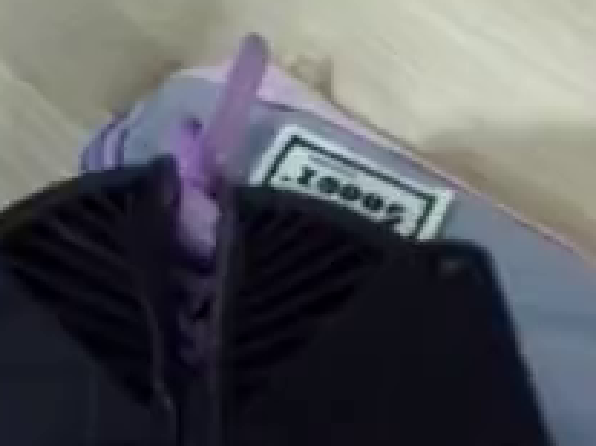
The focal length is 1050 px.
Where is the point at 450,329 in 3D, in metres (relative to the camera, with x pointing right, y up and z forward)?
(0.019, -0.013, 0.138)

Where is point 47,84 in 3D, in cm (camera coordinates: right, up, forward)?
(-7.2, 4.0, 29.7)

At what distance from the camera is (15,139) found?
0.299 meters

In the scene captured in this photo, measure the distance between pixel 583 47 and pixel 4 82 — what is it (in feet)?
0.524

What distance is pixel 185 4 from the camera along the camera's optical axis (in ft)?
0.947

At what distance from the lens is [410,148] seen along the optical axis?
27.7 centimetres

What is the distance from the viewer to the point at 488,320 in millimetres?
139

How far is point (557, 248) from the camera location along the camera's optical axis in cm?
25.0

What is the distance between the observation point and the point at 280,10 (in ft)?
0.931

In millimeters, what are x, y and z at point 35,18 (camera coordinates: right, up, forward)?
(-76, 59, 298)

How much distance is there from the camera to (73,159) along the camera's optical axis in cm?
29.5

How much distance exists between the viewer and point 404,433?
122 mm

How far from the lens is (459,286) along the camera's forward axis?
0.478 ft
